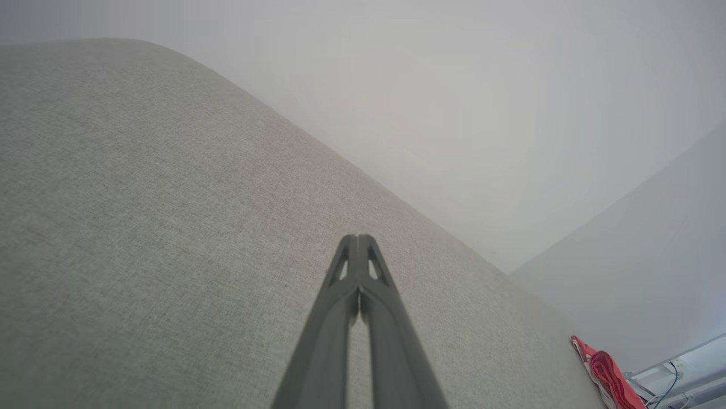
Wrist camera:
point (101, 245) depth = 15.5 cm
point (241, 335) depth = 16.9 cm
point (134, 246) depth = 16.4 cm
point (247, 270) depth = 19.6 cm
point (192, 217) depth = 19.9 cm
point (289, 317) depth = 19.1 cm
